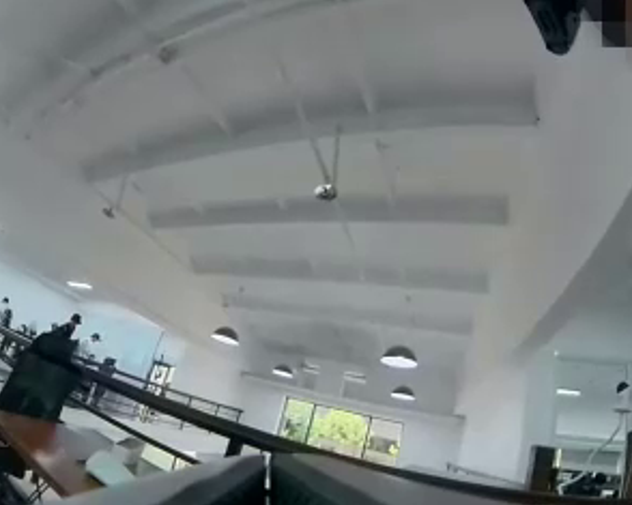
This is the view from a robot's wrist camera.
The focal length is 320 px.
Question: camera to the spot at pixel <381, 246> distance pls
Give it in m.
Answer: 4.67

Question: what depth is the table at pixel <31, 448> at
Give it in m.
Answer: 0.67

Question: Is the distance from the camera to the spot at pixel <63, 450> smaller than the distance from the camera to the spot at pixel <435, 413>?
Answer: Yes.

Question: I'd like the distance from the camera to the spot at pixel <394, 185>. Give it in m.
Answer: 3.68

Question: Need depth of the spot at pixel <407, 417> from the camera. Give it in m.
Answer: 5.64

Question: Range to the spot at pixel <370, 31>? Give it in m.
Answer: 2.24

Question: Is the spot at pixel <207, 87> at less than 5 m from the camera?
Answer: Yes.

